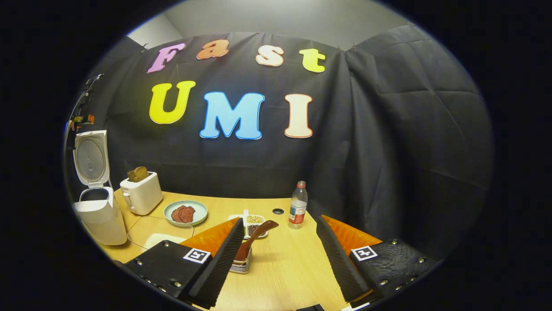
point <393, 199> vs point <274, 252> nearer camera: Point <274, 252>.
camera depth of point <207, 118>: 72.3 centimetres.
point <381, 193> depth from viewpoint: 54.0 centimetres.
point <250, 166> depth from viewpoint: 79.6 centimetres.
point <324, 156> depth: 82.4 centimetres.
point <241, 217> distance to camera: 54.7 centimetres.
Distance (point <274, 252>, point <324, 156>): 64.7 centimetres.
point-to-point distance point <207, 118>–point <241, 217>: 60.5 centimetres.
